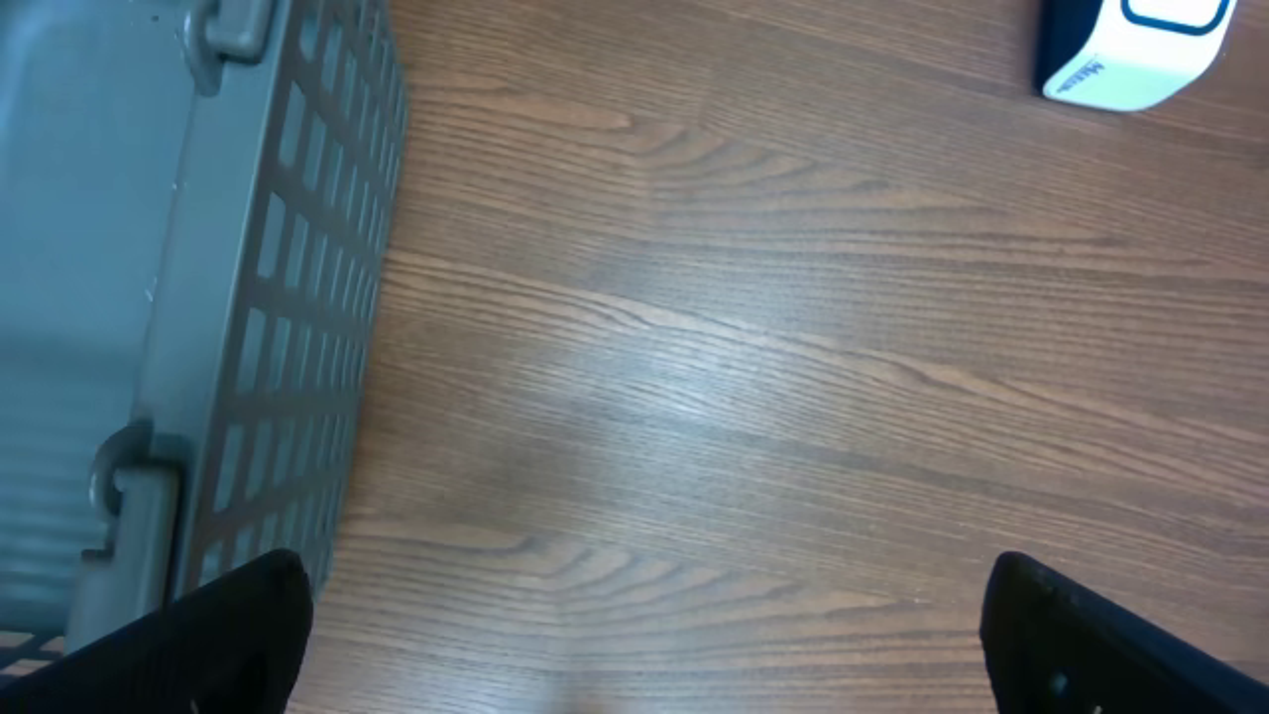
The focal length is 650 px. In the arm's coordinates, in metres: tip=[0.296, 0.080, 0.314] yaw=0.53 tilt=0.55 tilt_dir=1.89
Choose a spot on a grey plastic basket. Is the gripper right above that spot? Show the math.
Grey plastic basket: pixel (201, 135)
Spot straight below the gripper: (571, 449)
Offset right in the picture ≈ -0.107 m
Offset up in the picture ≈ 0.098 m
Picture right, in the arm's axes = (cos(yaw), sin(yaw)) = (cos(0.53), sin(0.53)) = (0.863, 0.506)
Picture up, in the arm's axes = (-sin(yaw), cos(yaw)) = (-0.506, 0.863)
Move = offset right × picture right + offset up × picture up = -0.107 × (0.863, 0.506) + 0.098 × (-0.506, 0.863) = (-0.142, 0.030) m
New position = tip + move = (0.296, 0.080) + (-0.142, 0.030) = (0.154, 0.110) m
Length of the move = √((-0.142)² + 0.030²) = 0.145 m
Lined up (within 0.02 m)? 0.145 ≥ 0.02, so no
